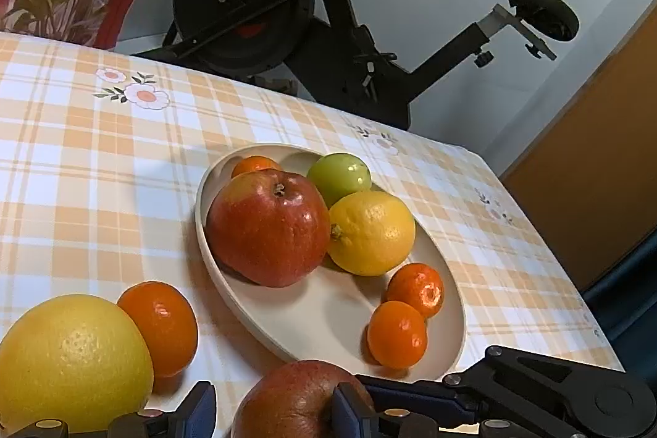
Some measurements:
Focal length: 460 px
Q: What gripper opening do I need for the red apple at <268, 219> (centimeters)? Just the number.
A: 6.6
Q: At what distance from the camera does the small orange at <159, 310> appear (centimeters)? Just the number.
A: 18.7
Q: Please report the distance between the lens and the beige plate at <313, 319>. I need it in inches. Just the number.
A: 10.4
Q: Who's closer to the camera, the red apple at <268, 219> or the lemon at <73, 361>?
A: lemon
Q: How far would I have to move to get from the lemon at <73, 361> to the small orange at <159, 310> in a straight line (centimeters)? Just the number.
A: 5.4
